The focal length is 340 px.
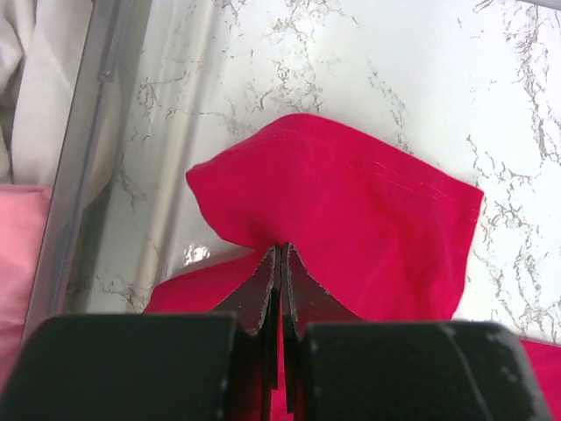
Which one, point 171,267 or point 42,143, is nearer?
point 42,143

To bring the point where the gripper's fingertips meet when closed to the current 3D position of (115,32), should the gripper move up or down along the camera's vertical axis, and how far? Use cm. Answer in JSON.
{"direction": "up", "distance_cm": 8.4}

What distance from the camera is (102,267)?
216 mm

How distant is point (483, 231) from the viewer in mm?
230

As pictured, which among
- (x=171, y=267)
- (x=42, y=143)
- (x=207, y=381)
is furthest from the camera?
(x=171, y=267)

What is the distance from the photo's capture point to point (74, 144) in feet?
0.422

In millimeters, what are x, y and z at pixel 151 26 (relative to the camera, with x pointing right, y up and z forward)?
(-85, 117, 216)

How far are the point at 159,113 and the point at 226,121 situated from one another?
42 mm

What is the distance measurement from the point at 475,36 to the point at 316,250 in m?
0.179

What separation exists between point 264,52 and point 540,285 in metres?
0.243

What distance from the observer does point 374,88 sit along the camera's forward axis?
22.5 centimetres

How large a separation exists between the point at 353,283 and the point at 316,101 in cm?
12.0

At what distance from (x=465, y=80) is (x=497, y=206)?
3.46 inches

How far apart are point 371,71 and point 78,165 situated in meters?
0.181

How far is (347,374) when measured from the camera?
31 millimetres

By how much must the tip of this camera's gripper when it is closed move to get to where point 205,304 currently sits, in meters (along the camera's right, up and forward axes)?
(-0.046, -0.037, 0.055)

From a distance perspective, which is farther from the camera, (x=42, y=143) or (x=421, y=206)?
(x=421, y=206)

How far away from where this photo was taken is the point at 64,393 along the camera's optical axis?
0.097 feet

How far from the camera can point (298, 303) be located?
84mm

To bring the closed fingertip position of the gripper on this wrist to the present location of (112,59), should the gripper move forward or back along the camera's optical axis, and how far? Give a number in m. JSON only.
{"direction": "back", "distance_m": 0.027}

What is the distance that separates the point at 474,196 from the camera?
0.745 ft

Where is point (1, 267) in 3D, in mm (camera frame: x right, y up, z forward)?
(-110, -21, 132)

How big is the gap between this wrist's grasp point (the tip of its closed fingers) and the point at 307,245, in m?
0.064

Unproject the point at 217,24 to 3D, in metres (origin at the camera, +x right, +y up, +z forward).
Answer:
(-0.043, 0.120, 0.218)

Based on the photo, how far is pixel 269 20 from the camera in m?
0.220

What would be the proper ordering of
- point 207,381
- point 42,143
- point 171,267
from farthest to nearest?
1. point 171,267
2. point 42,143
3. point 207,381

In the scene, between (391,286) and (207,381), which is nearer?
(207,381)
